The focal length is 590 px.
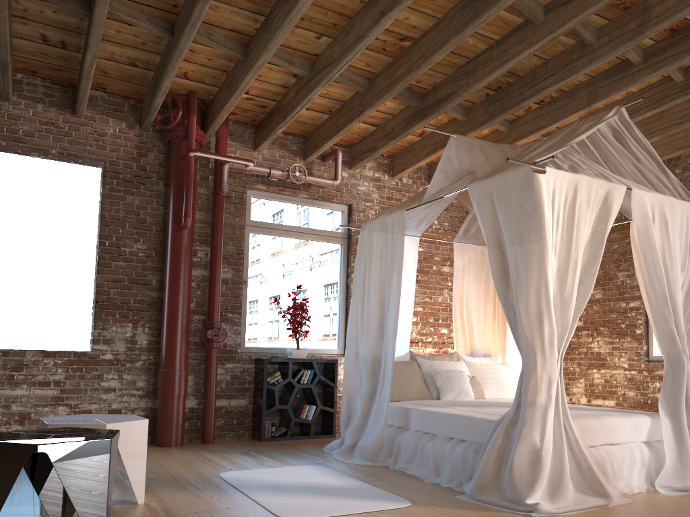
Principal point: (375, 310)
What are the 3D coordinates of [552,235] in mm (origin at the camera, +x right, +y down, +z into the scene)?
(1120, -472, 3755)

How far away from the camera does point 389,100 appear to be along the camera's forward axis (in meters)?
5.93

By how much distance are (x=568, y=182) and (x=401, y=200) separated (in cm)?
373

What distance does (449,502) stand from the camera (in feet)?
11.9

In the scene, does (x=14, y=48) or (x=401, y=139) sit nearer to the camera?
(x=14, y=48)

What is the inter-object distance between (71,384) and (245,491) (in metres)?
2.60

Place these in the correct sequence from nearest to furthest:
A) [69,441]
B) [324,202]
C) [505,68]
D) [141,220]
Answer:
[69,441] < [505,68] < [141,220] < [324,202]

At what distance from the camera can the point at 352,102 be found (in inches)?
229

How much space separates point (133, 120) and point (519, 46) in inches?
146

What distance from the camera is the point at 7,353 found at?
5.21 meters

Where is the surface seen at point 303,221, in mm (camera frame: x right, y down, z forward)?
(-820, -1019, 6821)

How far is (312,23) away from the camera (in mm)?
4647

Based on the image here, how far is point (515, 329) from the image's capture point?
3856 mm

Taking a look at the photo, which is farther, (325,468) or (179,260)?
(179,260)

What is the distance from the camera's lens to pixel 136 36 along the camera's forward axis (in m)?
4.80

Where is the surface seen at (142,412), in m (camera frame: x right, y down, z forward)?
(-2.24, 1.00, 5.74)

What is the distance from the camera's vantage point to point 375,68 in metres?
5.32

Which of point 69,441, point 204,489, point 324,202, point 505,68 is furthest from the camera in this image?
point 324,202

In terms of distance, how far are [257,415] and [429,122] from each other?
142 inches

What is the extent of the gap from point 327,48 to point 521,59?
159 cm

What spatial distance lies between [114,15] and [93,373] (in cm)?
309

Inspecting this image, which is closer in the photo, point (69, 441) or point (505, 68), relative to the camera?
point (69, 441)

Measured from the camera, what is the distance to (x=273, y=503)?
348 centimetres
